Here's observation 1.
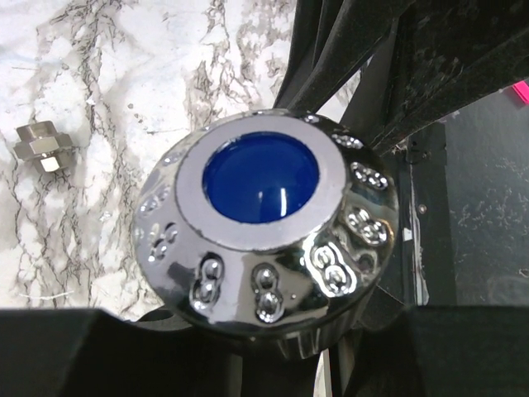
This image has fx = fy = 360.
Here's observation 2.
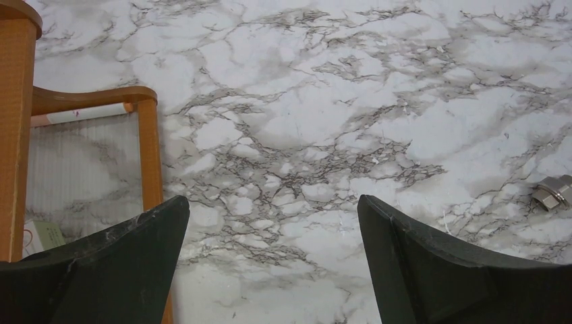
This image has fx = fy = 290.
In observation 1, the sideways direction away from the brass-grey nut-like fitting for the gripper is right.
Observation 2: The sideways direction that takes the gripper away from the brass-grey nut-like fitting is left.
